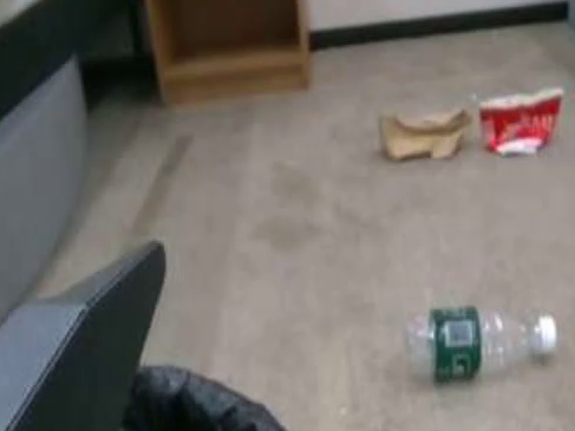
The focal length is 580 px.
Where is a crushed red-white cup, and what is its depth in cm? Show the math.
Pixel: (520, 123)
Endpoints: (482, 131), (558, 118)
Span in pixels = √((558 − 482)² + (131 − 118)²) = 77 px
Actual span ≈ 15.3 cm
Distance = focal length × actual span ÷ span in pixels = 580 × 15.3 ÷ 77 = 115.2 cm
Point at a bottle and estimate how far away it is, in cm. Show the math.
Pixel: (456, 345)
Endpoints: (407, 347), (556, 340)
Span in pixels = √((556 − 407)² + (347 − 340)²) = 149 px
Actual span ≈ 17.5 cm
Distance = focal length × actual span ÷ span in pixels = 580 × 17.5 ÷ 149 = 68.1 cm
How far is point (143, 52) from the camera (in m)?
1.816
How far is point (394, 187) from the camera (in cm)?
108.5
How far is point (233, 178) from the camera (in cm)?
117.7
